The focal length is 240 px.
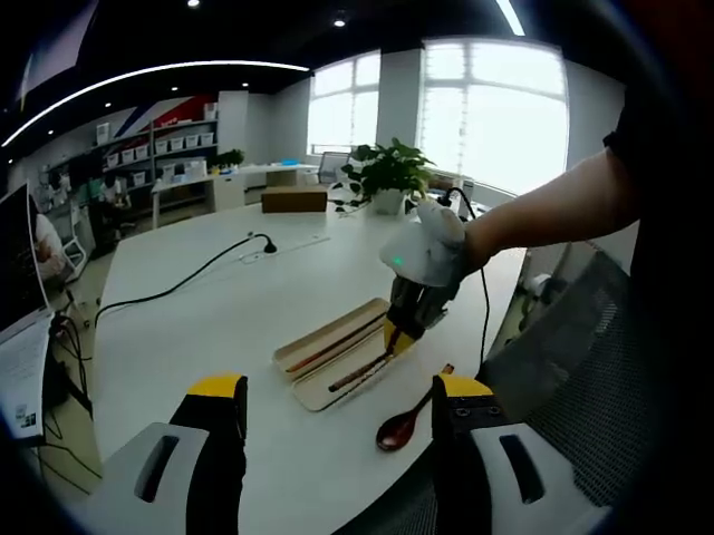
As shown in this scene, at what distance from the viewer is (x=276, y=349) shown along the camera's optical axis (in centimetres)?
35.4

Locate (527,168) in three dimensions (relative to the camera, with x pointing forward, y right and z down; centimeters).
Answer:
(165.2, 175.3, -98.3)

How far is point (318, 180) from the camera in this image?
317.2cm

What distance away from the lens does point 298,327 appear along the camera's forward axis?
407 millimetres

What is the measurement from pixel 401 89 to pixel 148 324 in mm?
3291

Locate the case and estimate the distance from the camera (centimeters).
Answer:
(291,354), 33.9 centimeters

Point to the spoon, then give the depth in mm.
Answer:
[408,419], 248 mm

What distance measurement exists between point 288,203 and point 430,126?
226.2 centimetres

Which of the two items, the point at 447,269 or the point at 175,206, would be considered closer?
the point at 447,269

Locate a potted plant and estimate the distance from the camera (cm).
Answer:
[392,173], 99.1 cm

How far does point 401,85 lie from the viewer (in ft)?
7.499

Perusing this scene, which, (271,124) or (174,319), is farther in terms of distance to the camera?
(271,124)

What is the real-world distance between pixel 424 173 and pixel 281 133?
16.161ft

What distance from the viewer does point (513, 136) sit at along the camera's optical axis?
1623 millimetres

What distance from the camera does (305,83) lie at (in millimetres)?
3665

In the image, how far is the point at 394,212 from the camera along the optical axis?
109.2cm

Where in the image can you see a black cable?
[189,280]

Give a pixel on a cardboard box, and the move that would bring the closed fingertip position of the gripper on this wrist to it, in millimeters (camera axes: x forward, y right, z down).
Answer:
(300,201), offset (881, -204, -354)

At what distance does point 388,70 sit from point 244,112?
3613 mm

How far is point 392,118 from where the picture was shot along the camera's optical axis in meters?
2.600

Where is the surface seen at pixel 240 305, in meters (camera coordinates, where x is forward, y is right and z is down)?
(0.438, -0.215, 0.073)

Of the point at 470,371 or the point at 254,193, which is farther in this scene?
the point at 254,193
